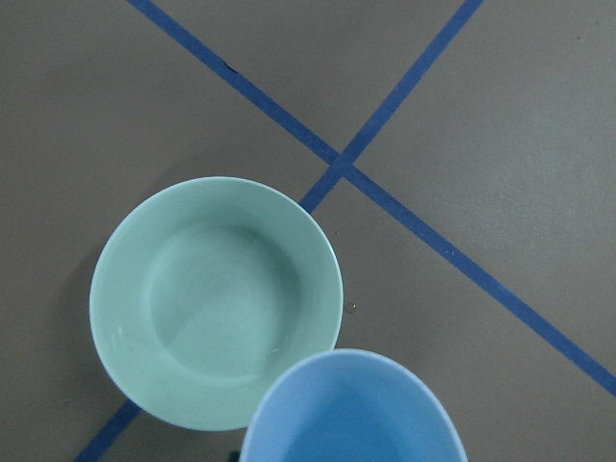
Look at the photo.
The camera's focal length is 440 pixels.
Can you tell me whether the surface at column 67, row 445 or the surface at column 320, row 51 is closer to the camera? Weighing the surface at column 67, row 445 against the surface at column 320, row 51 for camera distance, the nearer is the surface at column 67, row 445.
Which of the surface at column 363, row 78 and the surface at column 204, row 315 is at the front, depth-wise? Comparing how far the surface at column 363, row 78 and the surface at column 204, row 315 are from the camera, the nearer is the surface at column 204, row 315.
How far from the camera would you say the surface at column 115, row 166 is? The camera is separated from the surface at column 115, row 166 by 10 inches.
how far is it the surface at column 392, row 135 to the surface at column 115, row 166 The surface at column 392, row 135 and the surface at column 115, row 166 sit about 7 inches from each other.
please estimate depth for the surface at column 392, row 135 Relative to the camera, the surface at column 392, row 135 sits at a depth of 11 inches.
